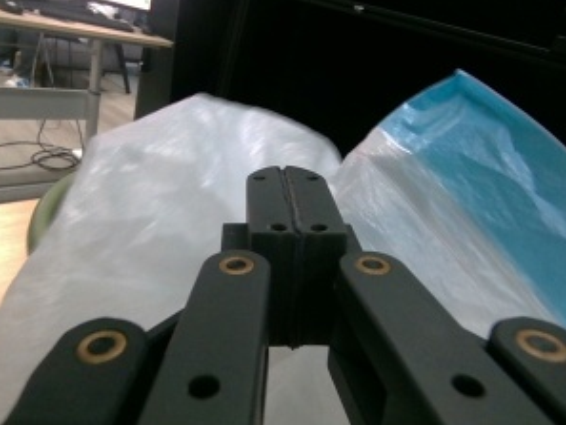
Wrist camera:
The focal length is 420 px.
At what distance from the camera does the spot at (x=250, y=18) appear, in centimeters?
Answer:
154.8 centimeters
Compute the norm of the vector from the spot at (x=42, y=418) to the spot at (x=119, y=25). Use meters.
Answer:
1.910 meters
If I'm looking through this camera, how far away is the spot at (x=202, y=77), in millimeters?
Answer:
1791 millimeters
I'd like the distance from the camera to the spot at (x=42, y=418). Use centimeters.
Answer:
4.4 centimeters
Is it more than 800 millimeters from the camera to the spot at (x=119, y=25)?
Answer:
yes
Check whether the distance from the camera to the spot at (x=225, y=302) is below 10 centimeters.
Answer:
yes
